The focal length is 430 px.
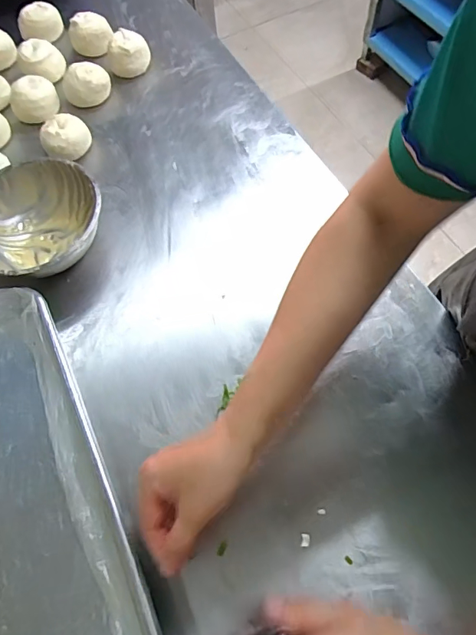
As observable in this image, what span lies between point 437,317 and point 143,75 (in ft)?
1.95

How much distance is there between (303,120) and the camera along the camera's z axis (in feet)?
5.69

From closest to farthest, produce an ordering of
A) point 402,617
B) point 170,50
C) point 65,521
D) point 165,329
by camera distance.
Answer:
point 402,617
point 65,521
point 165,329
point 170,50

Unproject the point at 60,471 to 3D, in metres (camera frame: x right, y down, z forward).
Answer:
(-0.176, 0.151, 0.443)

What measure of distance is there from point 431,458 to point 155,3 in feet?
2.93

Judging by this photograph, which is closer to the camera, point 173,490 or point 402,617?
point 173,490

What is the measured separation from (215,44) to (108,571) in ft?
2.50

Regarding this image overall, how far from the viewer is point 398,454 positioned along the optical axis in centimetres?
44.1

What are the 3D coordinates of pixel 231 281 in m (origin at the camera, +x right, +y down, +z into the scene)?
(-0.008, -0.047, 0.549)

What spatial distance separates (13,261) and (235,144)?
1.125 feet

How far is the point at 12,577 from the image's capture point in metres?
0.42

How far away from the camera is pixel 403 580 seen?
1.306 ft

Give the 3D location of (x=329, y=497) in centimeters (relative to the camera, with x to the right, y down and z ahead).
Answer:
(8.7, 17.1, 43.4)

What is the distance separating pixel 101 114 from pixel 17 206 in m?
0.22

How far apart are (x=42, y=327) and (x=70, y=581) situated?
0.791 ft

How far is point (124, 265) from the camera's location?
547 mm

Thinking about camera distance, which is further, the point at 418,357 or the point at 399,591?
the point at 418,357

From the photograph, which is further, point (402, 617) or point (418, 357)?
point (418, 357)

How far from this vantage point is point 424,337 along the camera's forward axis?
482 mm

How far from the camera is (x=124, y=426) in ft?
1.55

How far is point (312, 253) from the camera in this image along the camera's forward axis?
35.1cm

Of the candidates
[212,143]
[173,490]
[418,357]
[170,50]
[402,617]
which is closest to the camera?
[173,490]

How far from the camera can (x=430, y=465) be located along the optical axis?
0.44 metres
